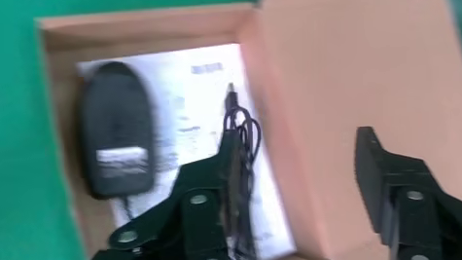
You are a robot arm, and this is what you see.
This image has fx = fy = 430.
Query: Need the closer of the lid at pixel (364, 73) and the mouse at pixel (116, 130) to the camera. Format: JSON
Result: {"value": "mouse"}
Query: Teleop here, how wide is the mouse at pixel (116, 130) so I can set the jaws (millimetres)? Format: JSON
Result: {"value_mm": 53}
